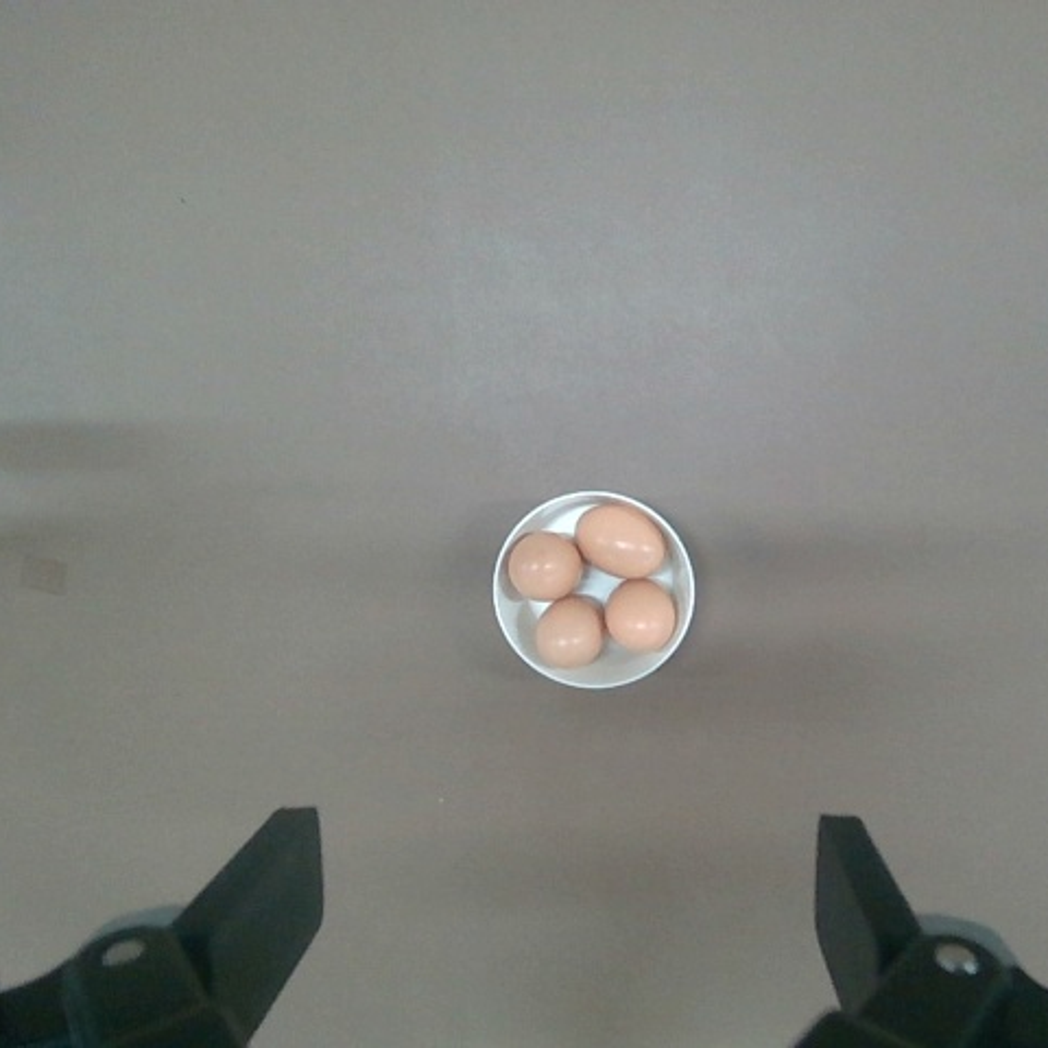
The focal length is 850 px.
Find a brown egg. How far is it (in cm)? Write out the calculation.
Position in the image: (638, 605)
Endpoints: (640, 579), (640, 651)
Size in the image = 651 − 579 = 72 px
Actual size ≈ 4.3 cm
Depth = focal length × actual size ÷ size in the image = 850 × 4.3 ÷ 72 = 50.8 cm
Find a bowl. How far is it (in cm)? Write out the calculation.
Position in the image: (618, 667)
Endpoints: (494, 590), (693, 590)
Size in the image = 693 − 494 = 199 px
Actual size ≈ 12.0 cm
Depth = focal length × actual size ÷ size in the image = 850 × 12.0 ÷ 199 = 51.3 cm
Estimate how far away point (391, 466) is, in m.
0.541
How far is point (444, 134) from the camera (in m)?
0.511
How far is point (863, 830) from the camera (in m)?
0.136
